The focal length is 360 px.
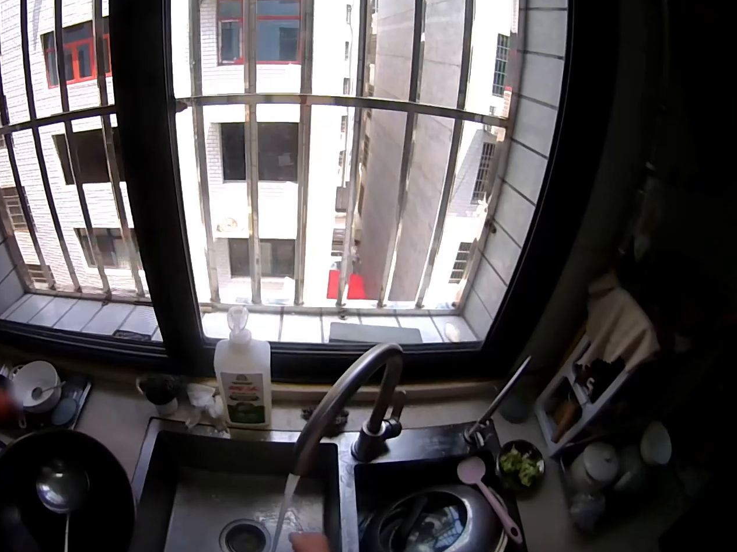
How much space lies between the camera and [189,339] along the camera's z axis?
1.929 ft

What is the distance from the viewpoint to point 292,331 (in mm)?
850

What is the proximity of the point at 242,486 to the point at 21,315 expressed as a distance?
0.775 m

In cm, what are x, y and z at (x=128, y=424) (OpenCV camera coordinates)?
(-45.7, 31.1, 55.5)

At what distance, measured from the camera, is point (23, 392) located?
484mm

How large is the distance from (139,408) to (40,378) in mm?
255

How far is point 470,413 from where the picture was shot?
2.452 feet

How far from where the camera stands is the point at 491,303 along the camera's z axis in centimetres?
88.3

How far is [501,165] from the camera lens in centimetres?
77.9

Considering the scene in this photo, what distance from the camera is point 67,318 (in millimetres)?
720

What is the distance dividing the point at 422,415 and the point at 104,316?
834mm

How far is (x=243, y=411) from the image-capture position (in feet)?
1.953

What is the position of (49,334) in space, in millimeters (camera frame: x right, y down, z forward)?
(-754, 161, 606)

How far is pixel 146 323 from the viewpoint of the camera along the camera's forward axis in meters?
0.767

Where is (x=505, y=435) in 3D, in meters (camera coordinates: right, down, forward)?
(0.324, 0.349, 0.708)
